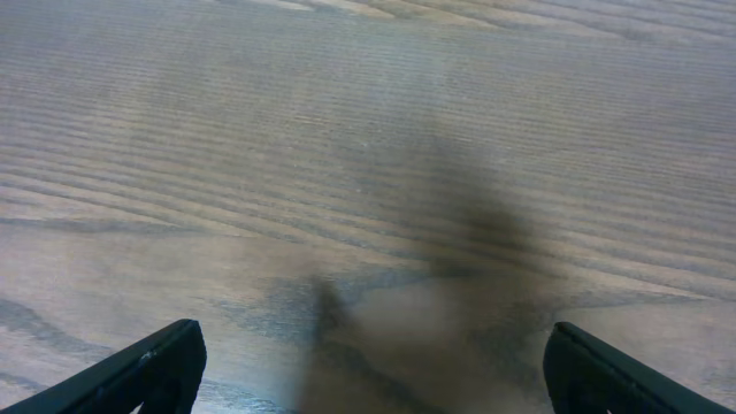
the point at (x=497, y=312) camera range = 17cm
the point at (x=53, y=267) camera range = 19cm
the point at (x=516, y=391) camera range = 16cm
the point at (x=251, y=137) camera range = 22cm
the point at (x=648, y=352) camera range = 16cm
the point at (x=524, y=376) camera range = 16cm
